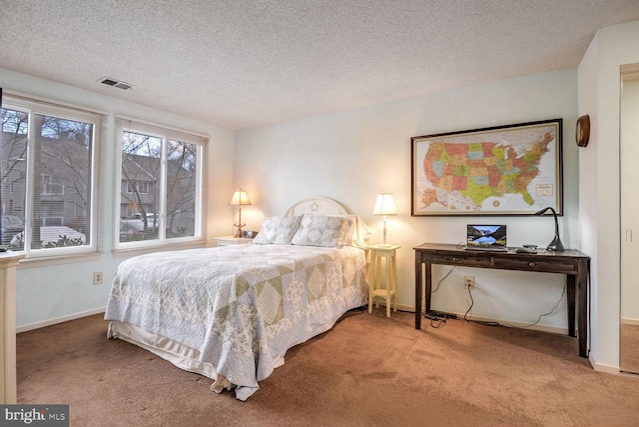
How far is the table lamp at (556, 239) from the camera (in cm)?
262.5
